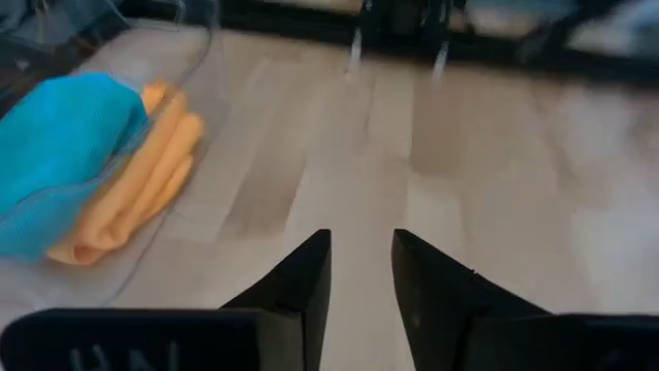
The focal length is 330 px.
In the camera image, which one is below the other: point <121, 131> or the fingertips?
In the camera image, the fingertips are below point <121, 131>.
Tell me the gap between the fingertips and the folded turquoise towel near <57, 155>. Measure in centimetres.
Close to 22.4 cm.
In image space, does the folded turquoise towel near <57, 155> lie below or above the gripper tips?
In the image, the folded turquoise towel near <57, 155> is above the gripper tips.
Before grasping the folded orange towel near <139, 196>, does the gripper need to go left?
Yes
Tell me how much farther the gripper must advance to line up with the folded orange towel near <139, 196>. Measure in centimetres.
13.1 cm ahead.
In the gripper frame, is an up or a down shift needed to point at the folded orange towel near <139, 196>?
Move down.
